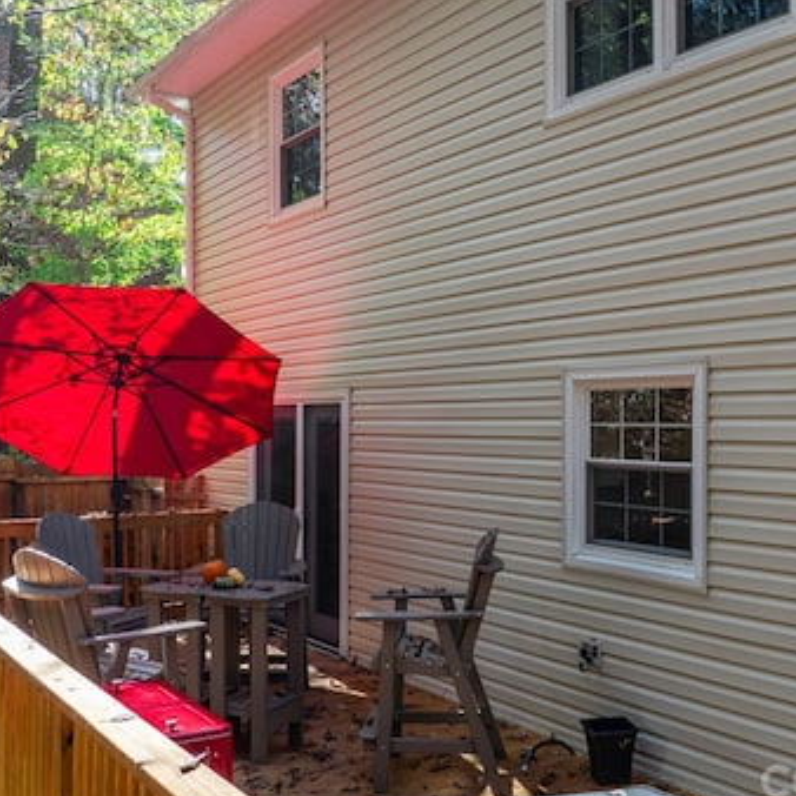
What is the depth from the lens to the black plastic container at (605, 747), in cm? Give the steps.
Edges: (609, 716), (609, 786)
True span across the line of sight ≈ 34.4 cm
Span in pixels = 786 - 716 = 70 px
Focal length ≈ 960 px
Distance from the camera = focal length × true span / span in pixels = 960 × 34.4 / 70 = 471.8 cm
